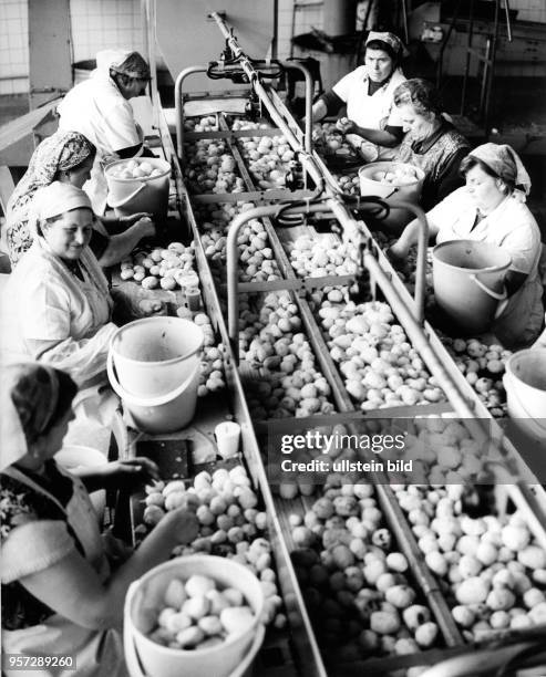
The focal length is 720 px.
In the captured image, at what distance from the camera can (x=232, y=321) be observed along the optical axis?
2.62 metres

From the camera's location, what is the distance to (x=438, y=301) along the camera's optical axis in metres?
3.12

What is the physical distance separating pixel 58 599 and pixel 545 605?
1240mm

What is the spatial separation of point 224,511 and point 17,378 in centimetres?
88

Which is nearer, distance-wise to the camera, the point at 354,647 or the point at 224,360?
the point at 354,647

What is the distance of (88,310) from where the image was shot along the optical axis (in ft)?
10.2

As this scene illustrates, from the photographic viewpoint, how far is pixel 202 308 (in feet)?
11.3

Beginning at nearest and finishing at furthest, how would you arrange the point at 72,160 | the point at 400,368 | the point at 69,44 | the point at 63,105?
the point at 400,368
the point at 72,160
the point at 63,105
the point at 69,44

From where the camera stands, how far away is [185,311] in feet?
11.1

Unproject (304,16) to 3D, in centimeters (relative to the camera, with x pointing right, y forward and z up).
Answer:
(41, 959, 427)

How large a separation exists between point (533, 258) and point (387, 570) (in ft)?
6.15

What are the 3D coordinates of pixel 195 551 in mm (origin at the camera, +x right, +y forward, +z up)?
(-229, 2139, -629)

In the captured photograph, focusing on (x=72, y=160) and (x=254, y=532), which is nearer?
(x=254, y=532)

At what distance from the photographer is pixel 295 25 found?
9.61 meters

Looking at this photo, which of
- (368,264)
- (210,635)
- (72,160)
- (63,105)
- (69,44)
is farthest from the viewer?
(69,44)

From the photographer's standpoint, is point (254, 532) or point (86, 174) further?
point (86, 174)

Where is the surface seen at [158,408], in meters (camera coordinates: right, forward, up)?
(-0.40, 2.55, -0.25)

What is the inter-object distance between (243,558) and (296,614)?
31 centimetres

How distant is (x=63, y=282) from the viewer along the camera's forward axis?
3004 mm

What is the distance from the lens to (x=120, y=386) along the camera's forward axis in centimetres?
259

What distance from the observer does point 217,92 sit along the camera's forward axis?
252 inches

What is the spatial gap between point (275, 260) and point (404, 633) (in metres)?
2.27

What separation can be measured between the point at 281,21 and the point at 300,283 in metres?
7.35
